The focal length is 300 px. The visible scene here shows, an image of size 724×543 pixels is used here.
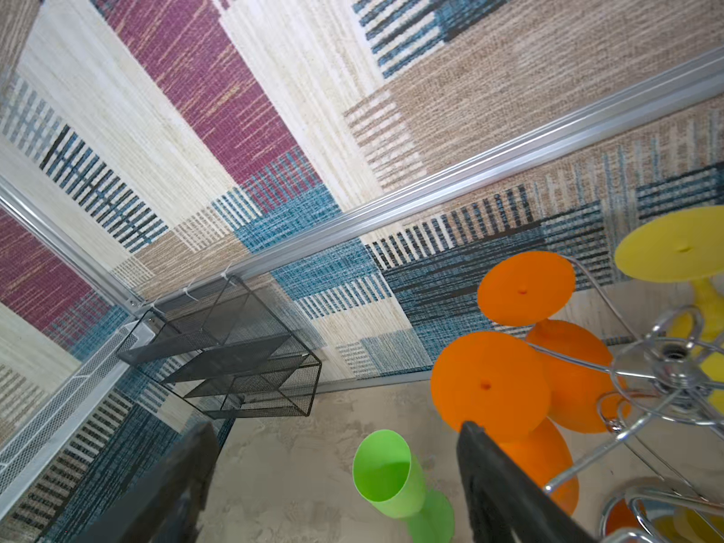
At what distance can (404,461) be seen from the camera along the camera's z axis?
0.442m

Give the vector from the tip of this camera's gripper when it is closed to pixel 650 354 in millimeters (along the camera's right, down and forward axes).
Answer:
(168, -7, 91)

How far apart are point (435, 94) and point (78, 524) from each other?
3.183 feet

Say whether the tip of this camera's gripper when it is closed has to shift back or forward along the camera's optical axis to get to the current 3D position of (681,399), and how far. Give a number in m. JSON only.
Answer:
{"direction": "forward", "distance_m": 0.089}

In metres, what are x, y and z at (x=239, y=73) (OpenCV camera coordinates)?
(-0.157, -0.237, 0.374)

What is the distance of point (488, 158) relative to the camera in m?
0.355

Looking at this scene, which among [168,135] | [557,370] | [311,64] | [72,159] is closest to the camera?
[557,370]

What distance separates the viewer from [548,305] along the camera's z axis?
25.1cm

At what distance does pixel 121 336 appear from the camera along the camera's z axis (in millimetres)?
687

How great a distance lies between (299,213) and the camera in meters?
0.505

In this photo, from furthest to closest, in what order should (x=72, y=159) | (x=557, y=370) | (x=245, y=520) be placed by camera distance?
(x=245, y=520), (x=72, y=159), (x=557, y=370)

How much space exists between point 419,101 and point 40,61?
54.3cm

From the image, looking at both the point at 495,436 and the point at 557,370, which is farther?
the point at 557,370

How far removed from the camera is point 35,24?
0.366m

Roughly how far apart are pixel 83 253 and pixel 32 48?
0.423m

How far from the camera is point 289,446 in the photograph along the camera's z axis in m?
0.707

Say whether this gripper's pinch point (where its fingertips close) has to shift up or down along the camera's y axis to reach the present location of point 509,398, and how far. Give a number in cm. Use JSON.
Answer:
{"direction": "down", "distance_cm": 2.7}

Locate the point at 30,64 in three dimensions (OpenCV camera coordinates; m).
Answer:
(-0.487, -0.283, 0.402)

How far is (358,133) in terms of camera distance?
40.8 centimetres

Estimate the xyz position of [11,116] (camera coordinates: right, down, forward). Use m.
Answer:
(-0.599, -0.247, 0.464)

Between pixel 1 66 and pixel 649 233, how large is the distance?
82.7cm

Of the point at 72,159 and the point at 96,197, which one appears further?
the point at 96,197

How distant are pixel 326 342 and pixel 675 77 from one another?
0.638 metres

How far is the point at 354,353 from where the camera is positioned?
0.721m

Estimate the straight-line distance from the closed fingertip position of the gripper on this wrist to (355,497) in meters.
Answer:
0.564

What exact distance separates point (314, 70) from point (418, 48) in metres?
0.122

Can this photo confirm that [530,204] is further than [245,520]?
No
